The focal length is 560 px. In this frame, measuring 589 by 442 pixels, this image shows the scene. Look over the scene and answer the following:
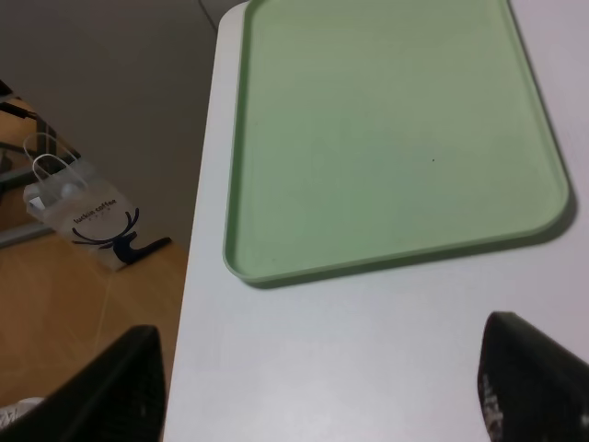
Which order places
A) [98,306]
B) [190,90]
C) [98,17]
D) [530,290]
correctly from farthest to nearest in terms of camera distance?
[98,306], [190,90], [98,17], [530,290]

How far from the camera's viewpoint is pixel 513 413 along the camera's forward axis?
0.320ft

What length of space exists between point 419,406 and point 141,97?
72.0 cm

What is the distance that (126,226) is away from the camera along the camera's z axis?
4.840 feet

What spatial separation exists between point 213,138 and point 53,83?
18.98 inches

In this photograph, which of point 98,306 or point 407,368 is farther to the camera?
point 98,306

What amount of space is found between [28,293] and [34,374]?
0.962 ft

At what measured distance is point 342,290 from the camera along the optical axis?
1.368ft

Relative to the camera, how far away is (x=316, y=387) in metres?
0.384

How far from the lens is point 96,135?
1.024m

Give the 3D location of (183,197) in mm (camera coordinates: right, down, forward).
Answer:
(-238, -44, 1199)

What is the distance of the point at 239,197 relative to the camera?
496mm

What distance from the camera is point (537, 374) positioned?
8.9 cm

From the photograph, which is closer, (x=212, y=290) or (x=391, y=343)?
(x=391, y=343)

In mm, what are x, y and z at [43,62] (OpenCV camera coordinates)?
(-382, -237, 861)

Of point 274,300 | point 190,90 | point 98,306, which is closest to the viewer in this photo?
point 274,300

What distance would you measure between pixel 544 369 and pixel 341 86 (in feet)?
1.530

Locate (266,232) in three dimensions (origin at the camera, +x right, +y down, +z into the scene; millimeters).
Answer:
(-23, 12, 465)

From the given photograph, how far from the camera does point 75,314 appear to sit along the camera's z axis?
1613mm

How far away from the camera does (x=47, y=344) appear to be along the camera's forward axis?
5.211 ft

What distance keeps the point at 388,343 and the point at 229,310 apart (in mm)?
130

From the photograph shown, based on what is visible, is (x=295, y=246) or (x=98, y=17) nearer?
(x=295, y=246)

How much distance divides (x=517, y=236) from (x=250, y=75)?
0.326 meters
